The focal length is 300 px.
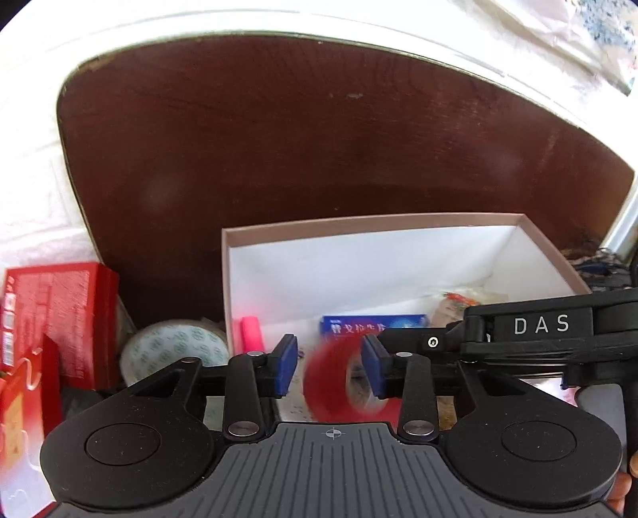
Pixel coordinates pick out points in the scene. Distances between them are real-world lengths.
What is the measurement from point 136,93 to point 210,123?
5.6 cm

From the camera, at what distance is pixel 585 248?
0.440 meters

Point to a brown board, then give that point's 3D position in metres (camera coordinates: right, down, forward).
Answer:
(319, 152), at (-0.009, -0.085, 0.202)

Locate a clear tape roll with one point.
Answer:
(176, 351)

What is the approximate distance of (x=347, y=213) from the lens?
24.9 centimetres

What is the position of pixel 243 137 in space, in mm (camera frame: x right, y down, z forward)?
(-59, -89, 179)

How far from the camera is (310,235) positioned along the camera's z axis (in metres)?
0.213

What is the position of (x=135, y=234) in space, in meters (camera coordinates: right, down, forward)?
(-0.154, -0.029, 0.198)

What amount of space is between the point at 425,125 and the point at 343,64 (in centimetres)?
8.3

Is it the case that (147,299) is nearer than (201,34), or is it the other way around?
(201,34)

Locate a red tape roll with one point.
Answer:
[339, 383]

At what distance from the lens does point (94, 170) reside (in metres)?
0.152

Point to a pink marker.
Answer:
(250, 331)

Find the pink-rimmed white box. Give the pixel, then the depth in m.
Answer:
[359, 227], 0.223 m

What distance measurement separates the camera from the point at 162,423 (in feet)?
0.185

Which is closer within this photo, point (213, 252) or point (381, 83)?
point (381, 83)

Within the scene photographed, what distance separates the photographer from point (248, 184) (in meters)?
0.204

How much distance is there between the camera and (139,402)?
0.203ft

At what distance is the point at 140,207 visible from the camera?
7.29 inches

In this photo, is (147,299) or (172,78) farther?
(147,299)

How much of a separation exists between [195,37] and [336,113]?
0.110 meters

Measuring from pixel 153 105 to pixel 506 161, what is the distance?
1.021 feet
